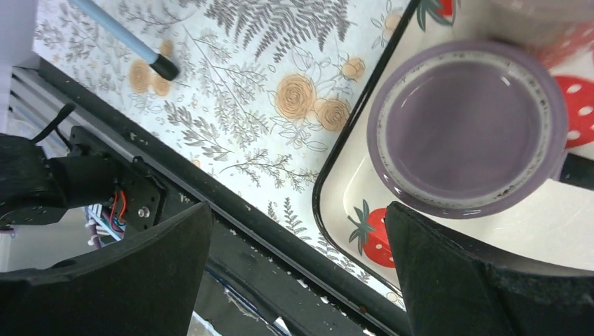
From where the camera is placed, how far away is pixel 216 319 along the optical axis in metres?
0.34

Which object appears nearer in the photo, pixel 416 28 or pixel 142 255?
pixel 142 255

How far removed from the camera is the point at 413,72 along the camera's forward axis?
141 millimetres

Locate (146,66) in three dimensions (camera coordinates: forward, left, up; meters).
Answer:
(0.355, 0.182, 0.125)

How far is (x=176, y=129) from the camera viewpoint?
1.122ft

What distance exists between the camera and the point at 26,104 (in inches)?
19.57

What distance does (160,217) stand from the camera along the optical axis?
369mm

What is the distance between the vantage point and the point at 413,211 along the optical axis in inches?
4.92

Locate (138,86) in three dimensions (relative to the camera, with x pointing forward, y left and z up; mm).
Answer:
(365, 196, 103)

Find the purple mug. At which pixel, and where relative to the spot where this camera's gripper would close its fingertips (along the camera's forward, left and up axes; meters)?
[466,126], offset (-0.014, -0.076, 0.039)

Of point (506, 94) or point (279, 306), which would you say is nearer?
point (506, 94)

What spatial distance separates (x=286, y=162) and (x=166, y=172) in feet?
0.56

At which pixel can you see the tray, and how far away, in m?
[334,192], 0.253 m

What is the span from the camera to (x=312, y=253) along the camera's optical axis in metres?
0.28

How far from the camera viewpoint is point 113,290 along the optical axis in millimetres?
71

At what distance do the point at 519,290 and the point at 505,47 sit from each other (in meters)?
0.11

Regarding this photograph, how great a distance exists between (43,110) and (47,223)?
0.25 metres

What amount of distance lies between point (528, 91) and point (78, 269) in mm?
163

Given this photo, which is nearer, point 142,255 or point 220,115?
point 142,255
